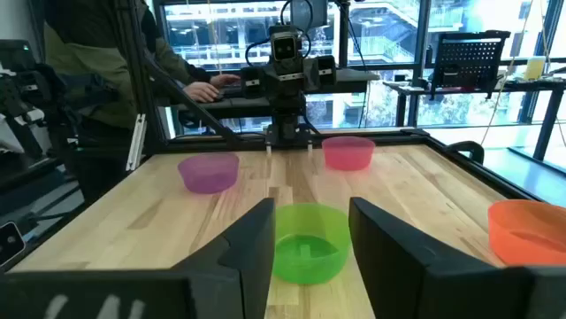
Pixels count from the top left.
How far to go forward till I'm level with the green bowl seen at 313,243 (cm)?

Approx. 22.5cm

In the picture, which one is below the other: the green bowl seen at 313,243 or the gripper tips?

The green bowl seen at 313,243

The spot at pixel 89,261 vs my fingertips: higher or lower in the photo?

Lower

